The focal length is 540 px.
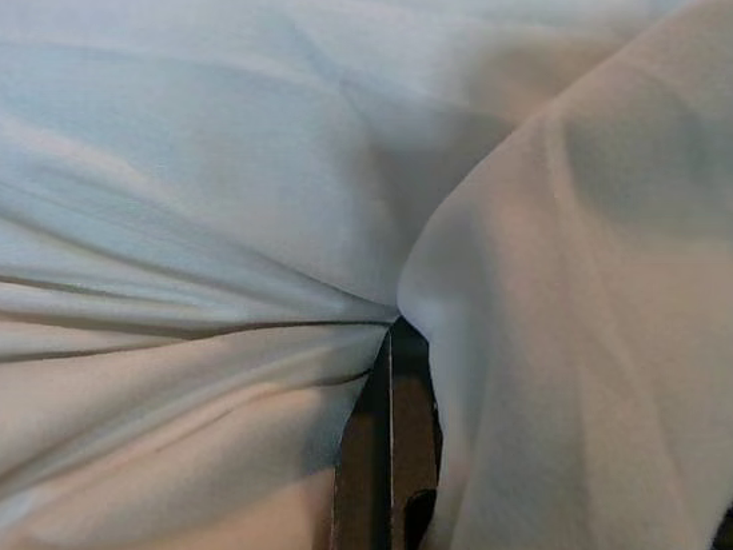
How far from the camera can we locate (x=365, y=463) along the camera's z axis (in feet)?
0.226

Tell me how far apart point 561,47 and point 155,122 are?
58 mm

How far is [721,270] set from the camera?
62mm

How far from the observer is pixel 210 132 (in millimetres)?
78

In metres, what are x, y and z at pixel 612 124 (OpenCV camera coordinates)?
(0.028, -0.017, 0.061)

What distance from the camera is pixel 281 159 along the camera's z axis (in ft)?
0.262

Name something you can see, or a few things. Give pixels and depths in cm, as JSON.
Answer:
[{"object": "cloth", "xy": [226, 208], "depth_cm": 8.2}]

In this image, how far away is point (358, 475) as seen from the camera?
0.068 metres

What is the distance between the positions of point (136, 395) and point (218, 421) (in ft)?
0.039

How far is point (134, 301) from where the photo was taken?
84mm

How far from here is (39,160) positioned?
78mm

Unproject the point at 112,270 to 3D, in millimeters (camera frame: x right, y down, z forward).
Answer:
(-38, -1, 83)

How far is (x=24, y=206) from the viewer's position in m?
0.081

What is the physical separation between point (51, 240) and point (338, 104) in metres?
0.047
